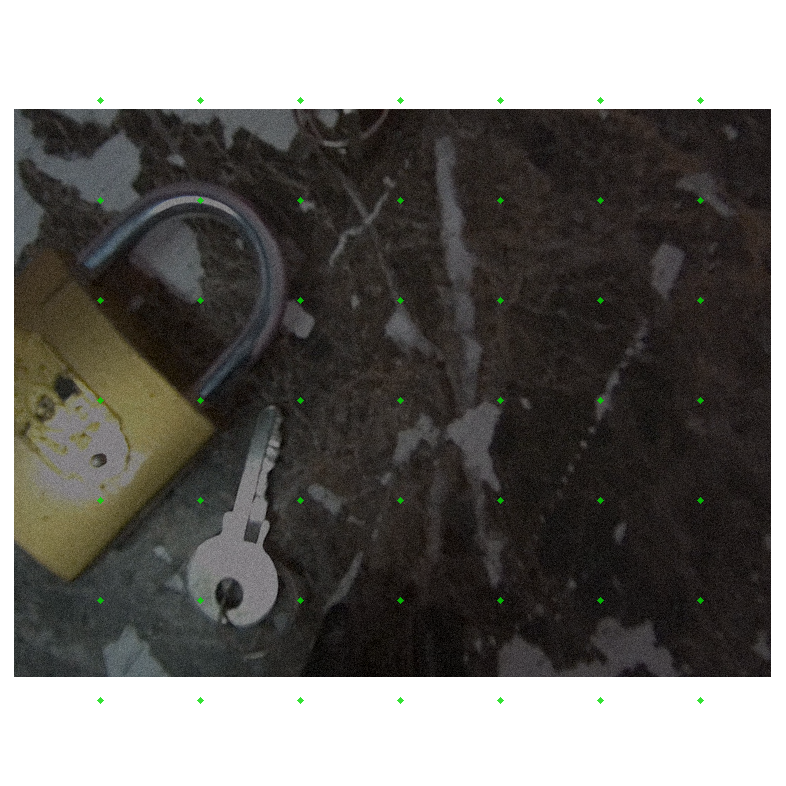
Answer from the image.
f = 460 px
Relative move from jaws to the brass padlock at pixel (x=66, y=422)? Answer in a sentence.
Your fingertips get to the brass padlock at pixel (x=66, y=422) if you move the hand 5.6 centimetres left, 4.1 centimetres up and 1.0 centimetres forward.
